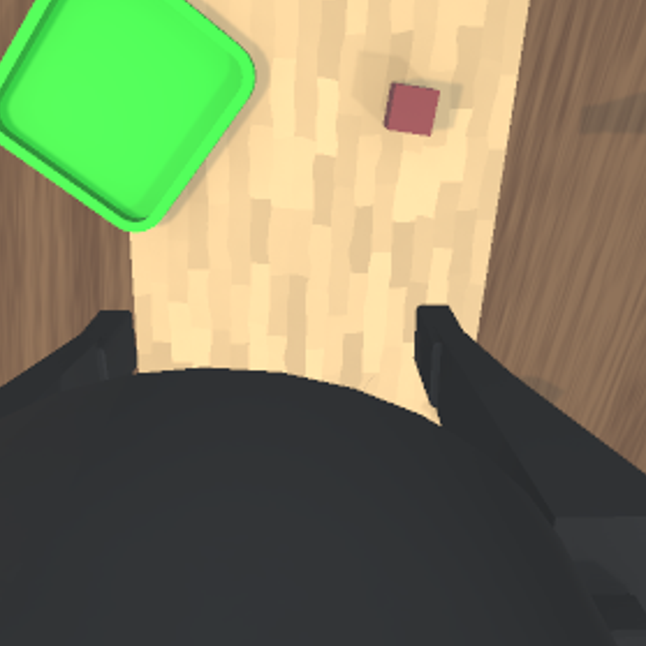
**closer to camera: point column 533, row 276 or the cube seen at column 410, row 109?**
the cube seen at column 410, row 109

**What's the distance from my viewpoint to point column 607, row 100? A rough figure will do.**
437 mm

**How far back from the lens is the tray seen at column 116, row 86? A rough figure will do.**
424 mm

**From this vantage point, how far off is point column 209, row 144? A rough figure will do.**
430 mm

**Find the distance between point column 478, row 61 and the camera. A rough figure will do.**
424 mm

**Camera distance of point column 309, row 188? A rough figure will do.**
458 mm

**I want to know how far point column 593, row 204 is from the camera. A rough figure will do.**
467 mm

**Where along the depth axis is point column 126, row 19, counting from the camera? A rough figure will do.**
407 mm

